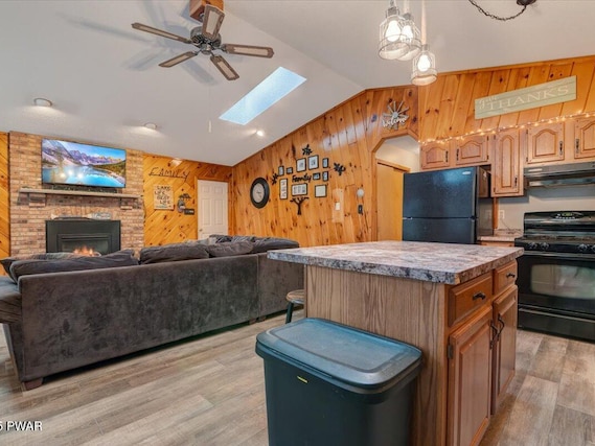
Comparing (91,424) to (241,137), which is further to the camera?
(241,137)

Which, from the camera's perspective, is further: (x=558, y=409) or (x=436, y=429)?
(x=558, y=409)

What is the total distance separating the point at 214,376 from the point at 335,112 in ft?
15.5

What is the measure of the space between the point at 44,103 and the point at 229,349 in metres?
4.21

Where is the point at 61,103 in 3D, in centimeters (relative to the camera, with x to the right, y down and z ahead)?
(-327, -165, 428)

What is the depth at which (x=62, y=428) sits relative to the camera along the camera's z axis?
5.52ft

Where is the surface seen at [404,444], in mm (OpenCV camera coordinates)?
(371, 770, 1074)

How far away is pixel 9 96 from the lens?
3984 millimetres

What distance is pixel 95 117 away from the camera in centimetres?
473

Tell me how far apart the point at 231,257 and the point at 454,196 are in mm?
2546

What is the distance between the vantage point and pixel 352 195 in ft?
17.2

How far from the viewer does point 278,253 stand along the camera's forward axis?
1558mm

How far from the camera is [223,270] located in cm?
304

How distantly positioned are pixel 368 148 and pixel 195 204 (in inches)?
161

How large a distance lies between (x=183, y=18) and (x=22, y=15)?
1.46 meters

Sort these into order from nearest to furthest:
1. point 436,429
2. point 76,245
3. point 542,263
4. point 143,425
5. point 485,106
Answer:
point 436,429
point 143,425
point 542,263
point 485,106
point 76,245

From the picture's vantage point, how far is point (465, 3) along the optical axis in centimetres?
254

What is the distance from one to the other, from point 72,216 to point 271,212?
140 inches

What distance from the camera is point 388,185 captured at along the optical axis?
18.1 feet

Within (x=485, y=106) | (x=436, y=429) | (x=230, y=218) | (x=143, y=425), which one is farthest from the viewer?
(x=230, y=218)

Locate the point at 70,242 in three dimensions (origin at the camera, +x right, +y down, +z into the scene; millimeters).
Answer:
(-3809, 333, 5203)

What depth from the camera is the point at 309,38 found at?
357cm

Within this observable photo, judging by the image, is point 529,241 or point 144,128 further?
point 144,128
